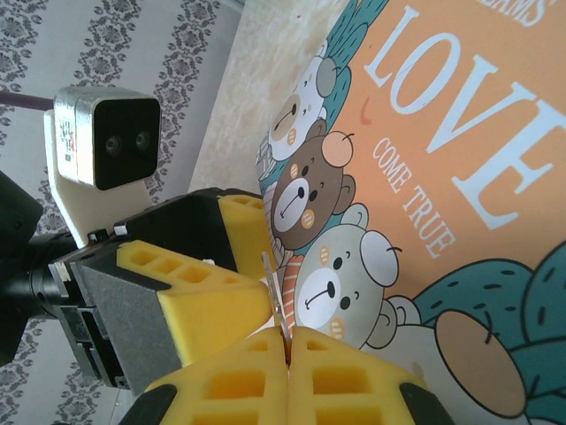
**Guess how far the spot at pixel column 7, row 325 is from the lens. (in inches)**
Roughly 8.6 in.

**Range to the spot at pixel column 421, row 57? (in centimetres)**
It's about 10.6 cm away.

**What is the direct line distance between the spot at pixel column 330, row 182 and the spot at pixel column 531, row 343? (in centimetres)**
Estimated: 8.2 cm.

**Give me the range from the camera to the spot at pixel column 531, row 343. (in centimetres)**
The spot at pixel column 531, row 343 sits about 6.2 cm away.

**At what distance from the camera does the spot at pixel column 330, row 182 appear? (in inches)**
5.2 in.

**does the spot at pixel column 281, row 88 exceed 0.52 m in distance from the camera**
no

